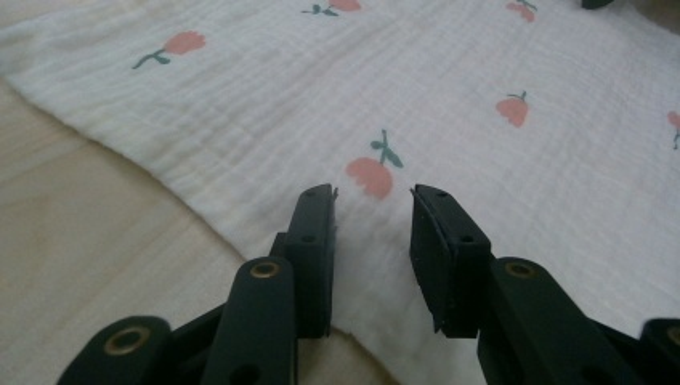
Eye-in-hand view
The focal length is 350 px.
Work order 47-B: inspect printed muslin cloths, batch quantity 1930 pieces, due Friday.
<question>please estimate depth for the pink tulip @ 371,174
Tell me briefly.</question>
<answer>Somewhere near 5.1 inches.</answer>
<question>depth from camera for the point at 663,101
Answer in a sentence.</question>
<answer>It's about 7.7 inches away.</answer>
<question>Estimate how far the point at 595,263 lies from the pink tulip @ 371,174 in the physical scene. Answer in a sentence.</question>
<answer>I'd say 3.7 inches.</answer>
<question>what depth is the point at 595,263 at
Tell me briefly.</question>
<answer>Roughly 5.2 inches from the viewpoint.</answer>
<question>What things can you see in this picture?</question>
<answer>A white cloth with a pink flower print lies on a light wooden surface, with black gripper jaws in front and a bit of a dark object at the top edge.</answer>
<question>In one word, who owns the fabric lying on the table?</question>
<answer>Unknown</answer>
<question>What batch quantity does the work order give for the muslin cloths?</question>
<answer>1930 pieces</answer>
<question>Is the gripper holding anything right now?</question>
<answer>No, its jaws are open with nothing held between them.</answer>
